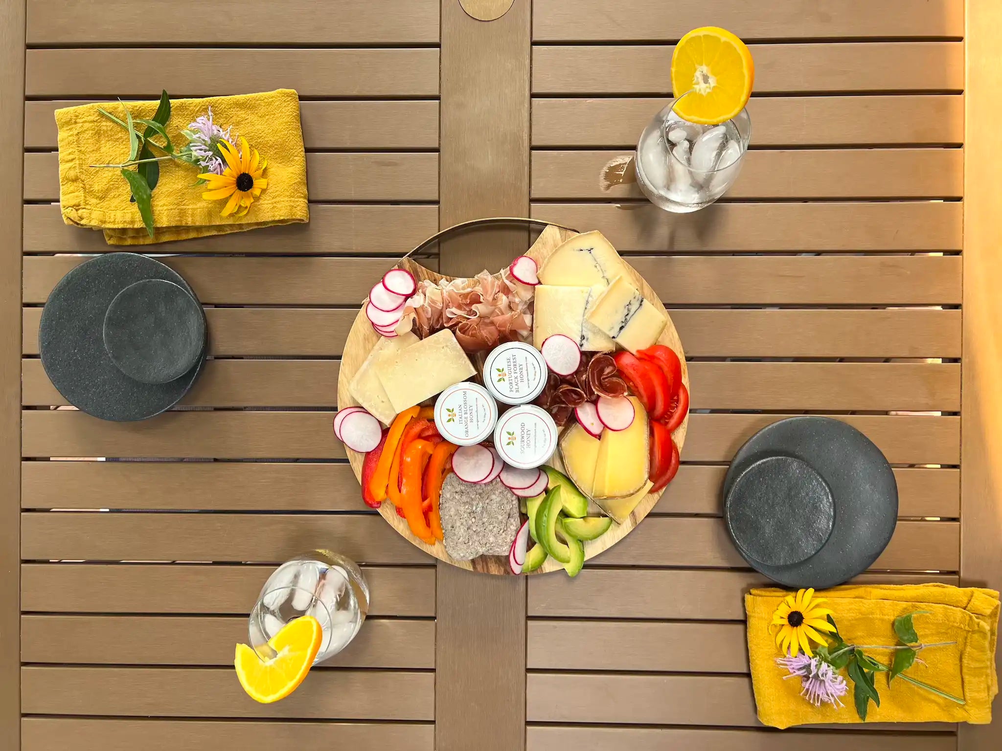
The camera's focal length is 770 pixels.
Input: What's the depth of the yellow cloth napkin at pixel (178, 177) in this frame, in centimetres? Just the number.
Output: 75.9
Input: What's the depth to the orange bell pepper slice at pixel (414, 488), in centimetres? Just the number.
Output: 69.3
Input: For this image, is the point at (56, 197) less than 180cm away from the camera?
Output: yes
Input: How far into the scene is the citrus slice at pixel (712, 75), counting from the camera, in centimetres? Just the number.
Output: 65.3
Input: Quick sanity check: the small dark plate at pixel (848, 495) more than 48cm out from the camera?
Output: yes
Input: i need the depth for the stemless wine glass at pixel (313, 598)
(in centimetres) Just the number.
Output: 70.7
